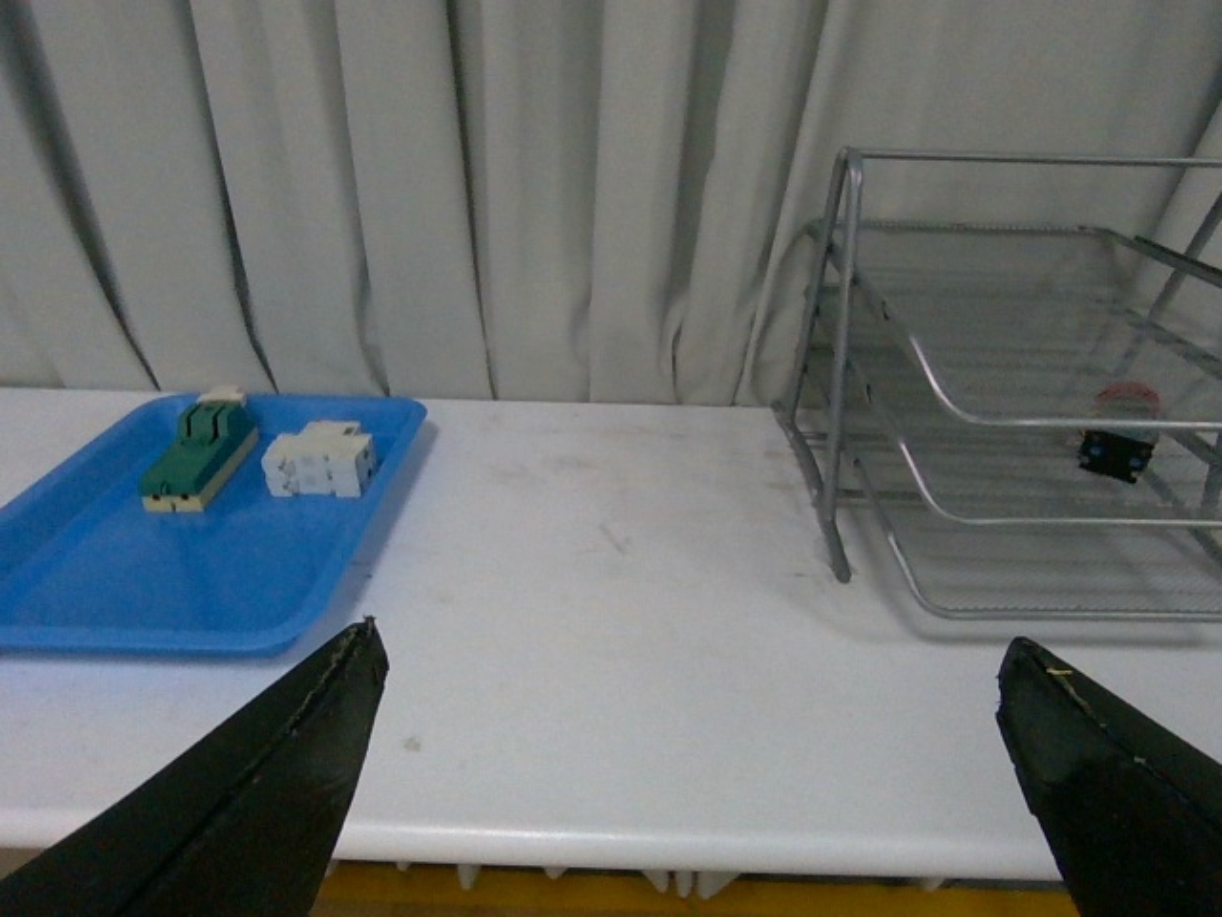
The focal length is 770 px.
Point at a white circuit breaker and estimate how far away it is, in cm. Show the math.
Location: (319, 461)
Opposite edges: (262, 459), (375, 459)
Apparent size = 375 - 262 = 113 px
Actual size ≈ 8.8 cm
Depth = focal length * actual size / apparent size = 770 * 8.8 / 113 = 60.0 cm
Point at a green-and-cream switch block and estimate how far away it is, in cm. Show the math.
Location: (201, 453)
Opposite edges: (160, 510), (239, 400)
Apparent size = sqrt((239 - 160)^2 + (510 - 400)^2) = 135 px
Actual size ≈ 11.8 cm
Depth = focal length * actual size / apparent size = 770 * 11.8 / 135 = 67.3 cm
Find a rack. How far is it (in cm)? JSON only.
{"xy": [835, 365], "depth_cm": 54.1}
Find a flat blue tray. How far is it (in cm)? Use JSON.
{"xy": [115, 575], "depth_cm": 53.4}
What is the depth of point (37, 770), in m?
0.396
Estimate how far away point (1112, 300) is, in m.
0.678
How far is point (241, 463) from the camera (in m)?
0.659
